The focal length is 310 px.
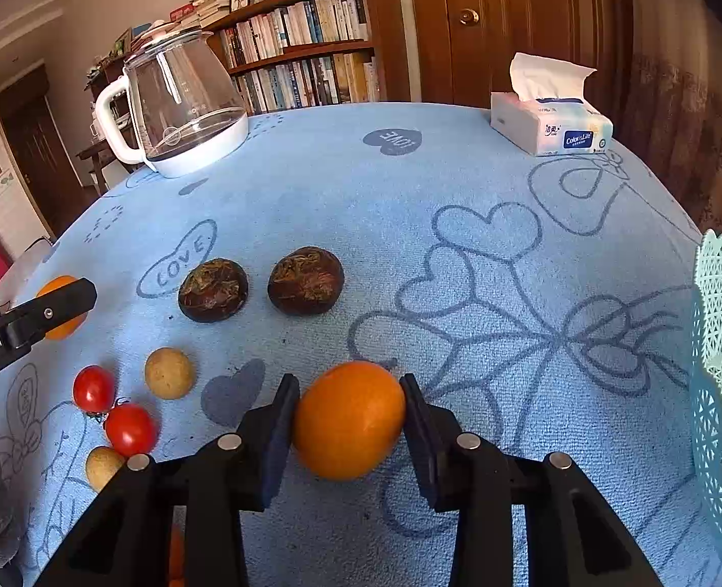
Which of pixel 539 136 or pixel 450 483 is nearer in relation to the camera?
pixel 450 483

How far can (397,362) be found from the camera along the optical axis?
136mm

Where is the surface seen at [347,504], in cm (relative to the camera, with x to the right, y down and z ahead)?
(-0.4, 7.8, 9.8)

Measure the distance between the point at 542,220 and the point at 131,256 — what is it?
33.2 centimetres

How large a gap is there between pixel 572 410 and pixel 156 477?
0.507ft

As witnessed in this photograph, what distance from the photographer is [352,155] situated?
0.279 metres

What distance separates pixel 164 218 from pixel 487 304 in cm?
28.2

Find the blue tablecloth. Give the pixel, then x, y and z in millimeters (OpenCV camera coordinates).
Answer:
[350,185], at (-8, -86, 239)

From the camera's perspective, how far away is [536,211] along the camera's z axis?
0.641 feet

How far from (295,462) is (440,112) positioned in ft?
1.341

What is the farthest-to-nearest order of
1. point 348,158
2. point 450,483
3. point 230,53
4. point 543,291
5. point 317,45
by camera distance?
point 230,53
point 317,45
point 348,158
point 543,291
point 450,483

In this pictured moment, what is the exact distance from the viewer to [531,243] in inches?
6.91

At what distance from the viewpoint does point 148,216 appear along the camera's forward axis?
0.262m

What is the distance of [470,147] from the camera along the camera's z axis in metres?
0.272

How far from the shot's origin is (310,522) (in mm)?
94

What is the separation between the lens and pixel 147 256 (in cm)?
21.8

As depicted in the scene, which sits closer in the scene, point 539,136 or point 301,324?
point 301,324

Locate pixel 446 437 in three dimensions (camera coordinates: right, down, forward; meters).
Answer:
(0.025, 0.040, 0.080)
